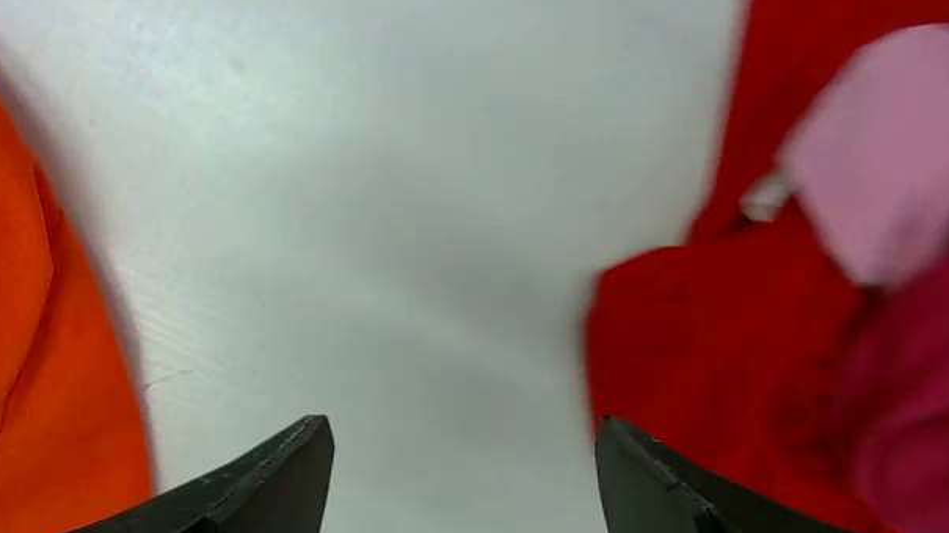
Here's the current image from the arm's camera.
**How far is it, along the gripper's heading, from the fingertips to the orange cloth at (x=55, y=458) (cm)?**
5.3 centimetres

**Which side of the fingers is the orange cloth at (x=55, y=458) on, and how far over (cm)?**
17.7 centimetres to the left

